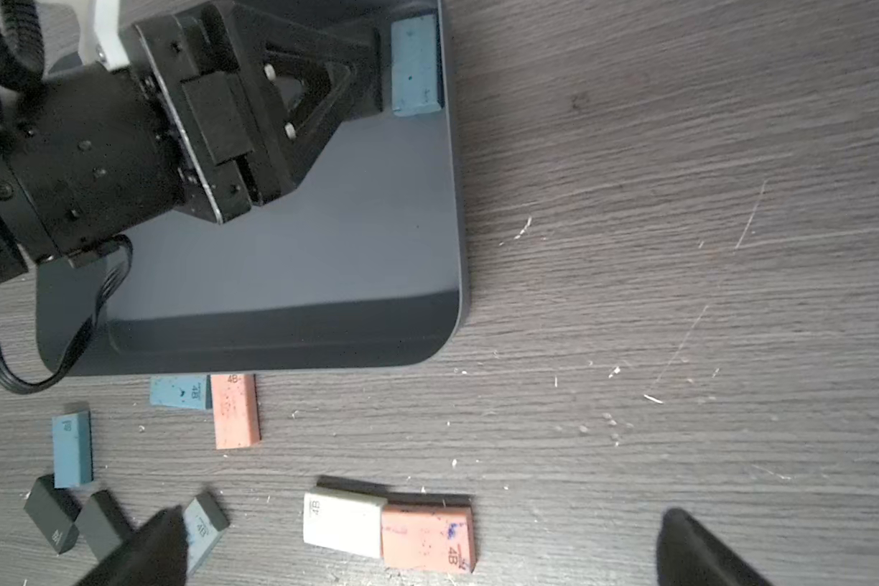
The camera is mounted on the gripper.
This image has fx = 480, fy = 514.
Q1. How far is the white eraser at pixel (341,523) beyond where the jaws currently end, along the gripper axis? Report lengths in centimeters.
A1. 10.2 centimeters.

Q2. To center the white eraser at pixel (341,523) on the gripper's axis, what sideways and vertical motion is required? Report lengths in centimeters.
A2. Left 4.9 centimeters, then down 13.8 centimeters.

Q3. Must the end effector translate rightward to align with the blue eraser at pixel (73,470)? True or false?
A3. False.

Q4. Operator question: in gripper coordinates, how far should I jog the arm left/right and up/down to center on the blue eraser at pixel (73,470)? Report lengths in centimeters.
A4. Left 24.1 centimeters, then down 17.4 centimeters.

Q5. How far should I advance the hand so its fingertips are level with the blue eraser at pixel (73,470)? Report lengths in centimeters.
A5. 16.2 centimeters.

